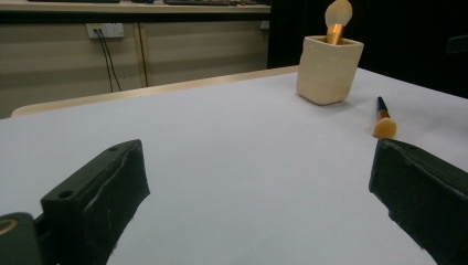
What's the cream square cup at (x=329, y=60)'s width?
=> 9.8 cm.
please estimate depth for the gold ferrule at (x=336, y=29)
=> 40.9 cm.
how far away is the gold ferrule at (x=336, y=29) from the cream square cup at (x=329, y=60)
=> 6.3 cm.
